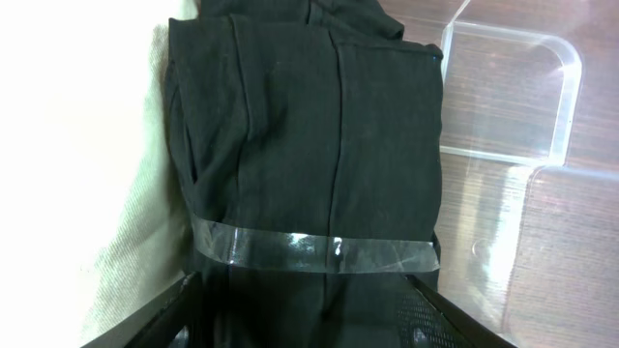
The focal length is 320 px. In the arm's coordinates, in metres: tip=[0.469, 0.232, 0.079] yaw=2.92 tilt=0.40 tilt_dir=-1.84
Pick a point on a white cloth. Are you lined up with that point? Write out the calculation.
White cloth: pixel (93, 240)
Where the gripper would land: (305, 284)
Error right in the picture ≈ -0.073 m
Error up in the picture ≈ 0.010 m
Picture right, in the arm's axes = (cos(yaw), sin(yaw)) = (cos(2.92), sin(2.92)) = (-0.976, 0.220)
Picture up, in the arm's axes = (-sin(yaw), cos(yaw)) = (-0.220, -0.976)
Move = error right * picture right + error up * picture up = -0.073 * (-0.976, 0.220) + 0.010 * (-0.220, -0.976) = (0.069, -0.026) m
Target = tip + move = (0.469, 0.232) + (0.069, -0.026) = (0.538, 0.206) m
Distance to move = sqrt(0.069^2 + (-0.026)^2) = 0.074 m
Lined up (within 0.02 m)? 0.074 >= 0.02, so no
